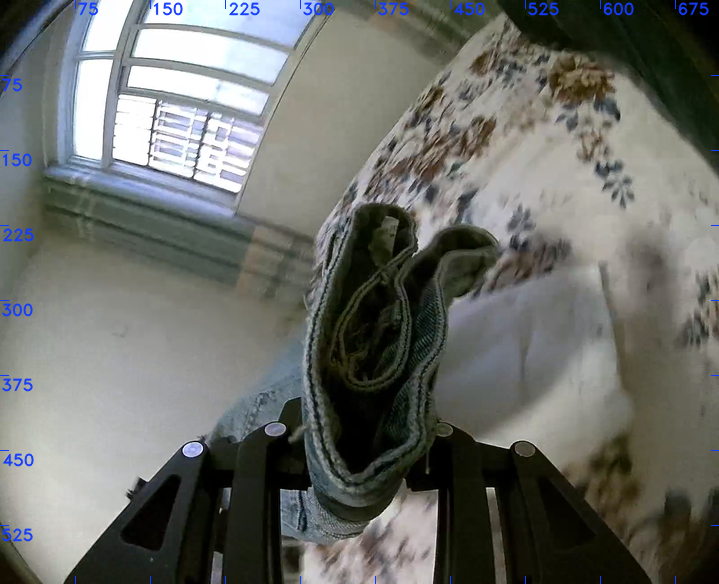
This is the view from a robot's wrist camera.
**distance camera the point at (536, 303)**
0.22 m.

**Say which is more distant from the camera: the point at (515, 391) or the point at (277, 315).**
The point at (277, 315).

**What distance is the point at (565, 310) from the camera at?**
0.19 m.

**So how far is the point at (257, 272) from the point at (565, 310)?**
2.20 m.

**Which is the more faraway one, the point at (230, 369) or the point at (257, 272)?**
The point at (257, 272).

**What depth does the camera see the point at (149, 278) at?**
1.69 m.

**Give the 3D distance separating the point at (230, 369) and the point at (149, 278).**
0.96 m.

